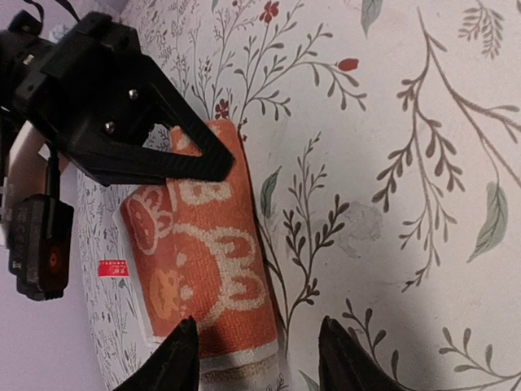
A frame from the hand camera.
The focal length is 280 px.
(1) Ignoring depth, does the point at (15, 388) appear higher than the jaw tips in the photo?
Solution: No.
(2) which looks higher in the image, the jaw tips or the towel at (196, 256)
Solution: In the image, the towel at (196, 256) appears higher than the jaw tips.
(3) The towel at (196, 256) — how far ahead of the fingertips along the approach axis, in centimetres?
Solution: Still 3.2 centimetres.
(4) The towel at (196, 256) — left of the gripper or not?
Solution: yes
